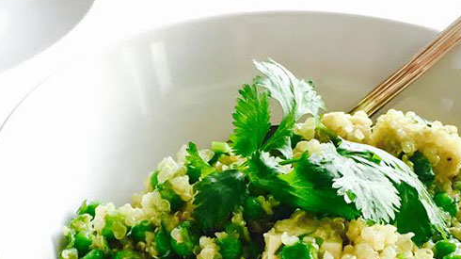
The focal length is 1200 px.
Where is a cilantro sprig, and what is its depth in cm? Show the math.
Location: (315, 171)
Opposite edges: (193, 149), (445, 218)
Apparent size = √((445 - 193)² + (218 - 149)²) = 261 px
Actual size ≈ 5.8 cm
Distance = focal length · actual size / apparent size = 1200 · 5.8 / 261 = 26.7 cm
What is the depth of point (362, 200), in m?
0.26
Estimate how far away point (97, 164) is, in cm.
31.2
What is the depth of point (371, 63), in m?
0.32
